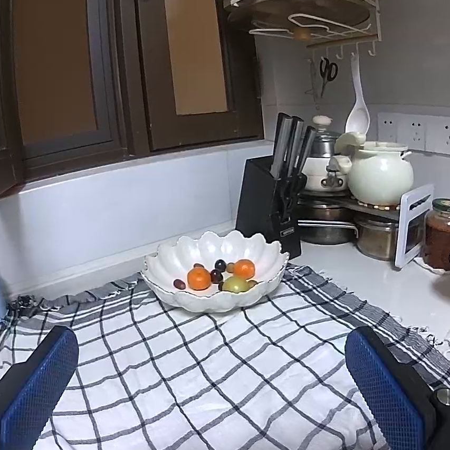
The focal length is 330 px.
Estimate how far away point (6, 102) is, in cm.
50.3
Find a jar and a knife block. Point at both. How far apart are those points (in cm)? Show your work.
Jar: at (445, 221), depth ≈ 55.7 cm
Knife block: at (260, 207), depth ≈ 70.5 cm
Difference across the image ≈ 38.8 cm
Depth difference = 70.5 - 55.7 = 14.8 cm
Straight-line distance = √(difference across the image² + depth difference²) = √(38.8² + 14.8²) = 41.5 cm
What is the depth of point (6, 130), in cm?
50.2
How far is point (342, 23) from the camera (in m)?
0.568
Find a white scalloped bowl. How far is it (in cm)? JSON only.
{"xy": [172, 261], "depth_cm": 70.1}
